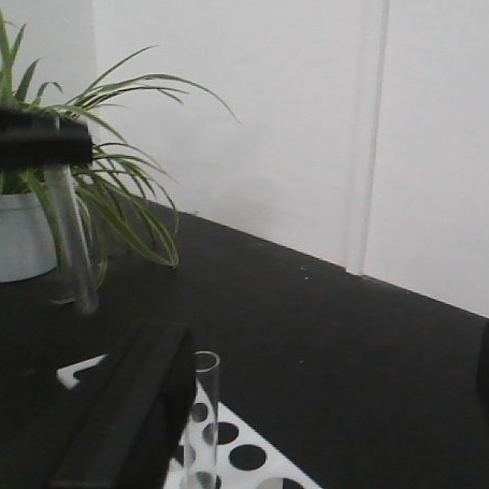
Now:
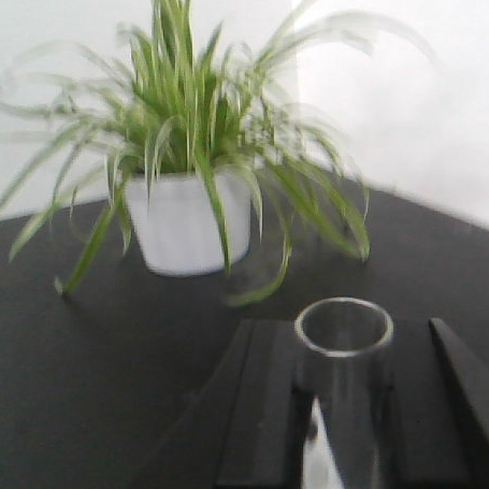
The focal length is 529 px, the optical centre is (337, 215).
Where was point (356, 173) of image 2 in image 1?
[165, 198]
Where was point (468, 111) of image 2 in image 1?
[260, 149]
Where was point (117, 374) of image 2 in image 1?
out of view
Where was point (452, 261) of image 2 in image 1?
[248, 266]
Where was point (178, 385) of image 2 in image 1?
[16, 367]
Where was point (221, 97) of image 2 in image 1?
hidden
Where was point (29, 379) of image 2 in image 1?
out of view
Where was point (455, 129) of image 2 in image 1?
[250, 162]
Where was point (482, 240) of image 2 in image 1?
[271, 250]
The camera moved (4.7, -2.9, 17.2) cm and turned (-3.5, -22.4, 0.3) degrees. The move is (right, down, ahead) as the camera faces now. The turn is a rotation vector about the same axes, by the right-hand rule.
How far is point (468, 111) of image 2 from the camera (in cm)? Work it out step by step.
In image 1: (260, 149)
Lens distortion: small
Without the rotation = (260, 149) rotated by (3.5, 22.4, -0.3) degrees = (470, 114)
Parallax in y = 114 - 111 = 3 px, too small to triangulate
Estimated depth ≈ 76.5 cm
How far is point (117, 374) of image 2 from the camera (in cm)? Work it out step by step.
In image 1: out of view, so can't triangulate
Estimated depth ≈ 48.8 cm
